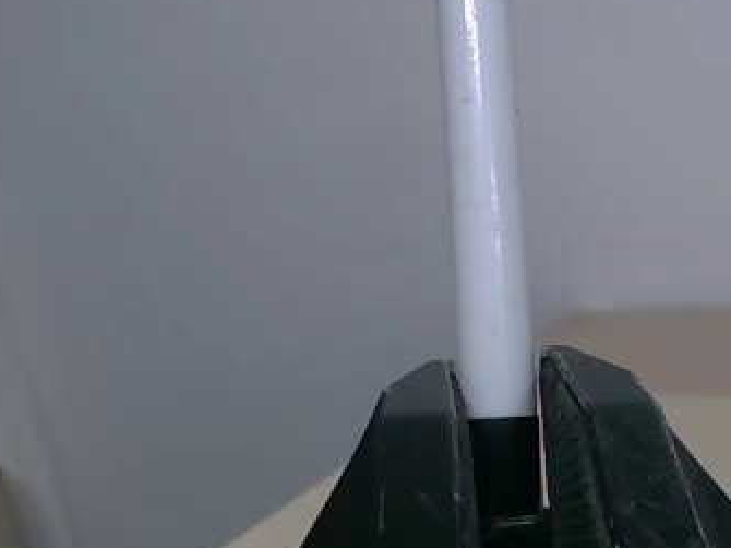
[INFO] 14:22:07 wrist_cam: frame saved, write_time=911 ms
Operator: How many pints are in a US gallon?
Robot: 8 pints
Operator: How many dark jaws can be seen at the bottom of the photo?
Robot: There are two dark jaws.
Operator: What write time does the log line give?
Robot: 911 ms
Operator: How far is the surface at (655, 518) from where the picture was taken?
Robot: The surface at (655, 518) sits about 6.4 centimeters away.
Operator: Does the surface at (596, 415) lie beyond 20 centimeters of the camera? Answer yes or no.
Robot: no
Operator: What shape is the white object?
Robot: It is a long, straight cylinder.
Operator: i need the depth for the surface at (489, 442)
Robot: About 9.0 centimeters.
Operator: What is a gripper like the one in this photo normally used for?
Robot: Picking up and holding things
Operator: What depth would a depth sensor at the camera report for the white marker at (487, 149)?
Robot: It's roughly 9.8 centimeters from the lens.
